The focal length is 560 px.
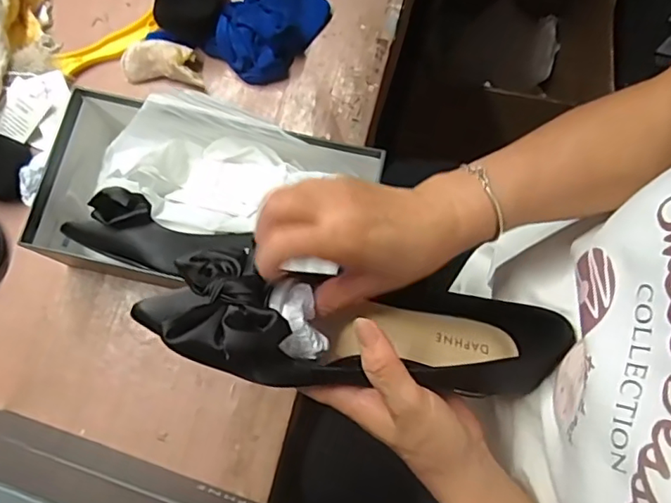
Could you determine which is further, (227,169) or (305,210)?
(227,169)

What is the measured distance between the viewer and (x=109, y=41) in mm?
609

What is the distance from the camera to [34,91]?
1.863 feet

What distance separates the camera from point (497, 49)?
49.83 inches

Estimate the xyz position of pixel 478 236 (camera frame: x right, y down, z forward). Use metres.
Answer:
(0.094, -0.010, 0.367)

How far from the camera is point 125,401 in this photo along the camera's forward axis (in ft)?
1.757

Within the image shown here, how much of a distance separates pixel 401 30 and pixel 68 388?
1.737ft

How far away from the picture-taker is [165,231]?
1.618 ft

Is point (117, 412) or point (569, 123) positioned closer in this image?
point (569, 123)

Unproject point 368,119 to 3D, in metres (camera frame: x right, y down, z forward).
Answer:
(0.036, -0.143, 0.607)

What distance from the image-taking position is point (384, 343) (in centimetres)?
33.4

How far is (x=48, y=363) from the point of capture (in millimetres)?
545

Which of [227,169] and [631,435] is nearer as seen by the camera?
[631,435]

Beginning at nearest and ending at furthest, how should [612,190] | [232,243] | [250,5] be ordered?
1. [612,190]
2. [232,243]
3. [250,5]

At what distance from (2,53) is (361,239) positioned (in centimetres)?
46.7

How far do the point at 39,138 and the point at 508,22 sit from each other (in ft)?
3.367

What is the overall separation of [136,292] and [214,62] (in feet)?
0.874

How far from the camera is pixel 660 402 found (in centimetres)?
26.1

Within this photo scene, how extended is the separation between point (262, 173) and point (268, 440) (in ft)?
0.828

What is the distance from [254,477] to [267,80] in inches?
16.00

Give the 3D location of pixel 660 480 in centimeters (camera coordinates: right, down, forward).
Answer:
(14.1, 9.9, 24.5)

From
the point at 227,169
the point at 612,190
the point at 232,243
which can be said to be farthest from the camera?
the point at 227,169

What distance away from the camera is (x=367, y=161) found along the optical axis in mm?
517
